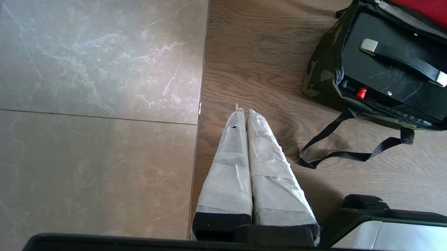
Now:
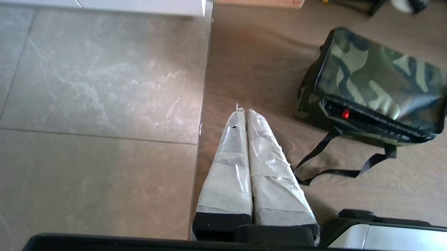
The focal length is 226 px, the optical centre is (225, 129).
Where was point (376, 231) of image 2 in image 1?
[390, 228]
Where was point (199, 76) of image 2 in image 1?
[198, 49]
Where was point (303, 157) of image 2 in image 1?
[311, 139]
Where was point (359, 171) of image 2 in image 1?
[369, 154]
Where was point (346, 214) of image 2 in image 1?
[354, 201]
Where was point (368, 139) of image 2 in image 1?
[383, 122]
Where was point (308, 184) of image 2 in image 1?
[314, 167]
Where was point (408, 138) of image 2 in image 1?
[429, 124]
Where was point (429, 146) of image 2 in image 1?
out of view
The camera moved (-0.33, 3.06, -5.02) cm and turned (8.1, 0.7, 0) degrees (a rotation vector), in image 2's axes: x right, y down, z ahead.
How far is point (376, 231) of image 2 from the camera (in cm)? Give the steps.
In image 1: (390, 228)
Lens distortion: small
Without the rotation = (390, 228) rotated by (-8.1, -0.7, 0) degrees = (398, 268)
Parallax in y = 268 - 231 = 37 px
Pixels from centre = 268 - 129 = 139 px
Depth = (focal length * move down - pixels from centre * move ahead) / parallax = (226 * 3.06 - 139 * (-5.02)) / 37 = (691.56 - (-697.78)) / 37 = 1389.34 / 37 = 37.5 cm
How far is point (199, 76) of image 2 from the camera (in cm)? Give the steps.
In image 1: (198, 49)
Lens distortion: small
Without the rotation = (198, 49) rotated by (-8.1, -0.7, 0) degrees = (196, 83)
Parallax in y = 83 - 76 = 7 px, too small to triangulate
Depth: about 70.8 cm
